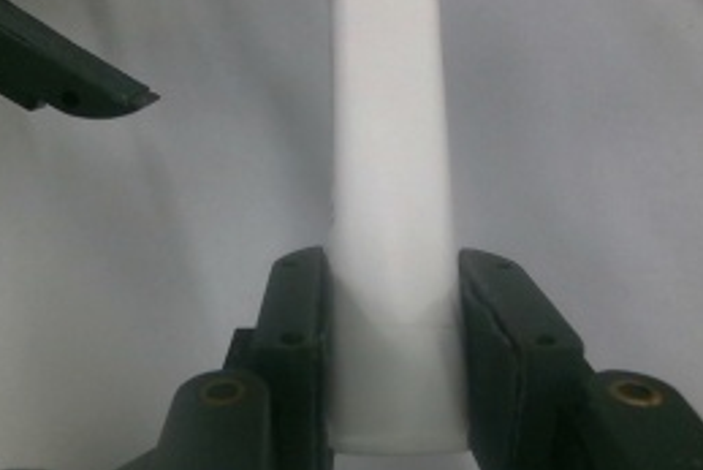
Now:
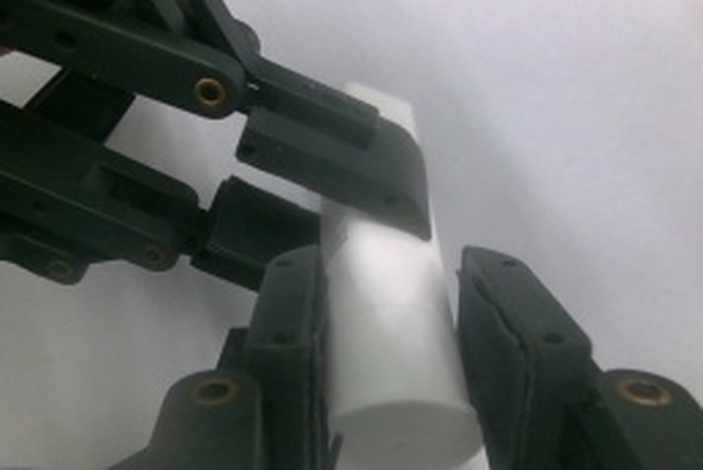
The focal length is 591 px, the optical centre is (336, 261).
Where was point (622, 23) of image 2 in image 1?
out of view
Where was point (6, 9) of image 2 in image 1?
moved
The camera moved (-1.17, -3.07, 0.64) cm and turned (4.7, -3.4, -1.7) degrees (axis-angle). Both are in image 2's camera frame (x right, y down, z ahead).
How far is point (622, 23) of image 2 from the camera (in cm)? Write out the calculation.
Same point in image 1: out of view, so can't triangulate
Depth by eye ~ 19.2 cm
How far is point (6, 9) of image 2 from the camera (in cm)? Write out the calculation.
Same point in image 1: it moved, so can't triangulate
Depth by eye ~ 9.3 cm
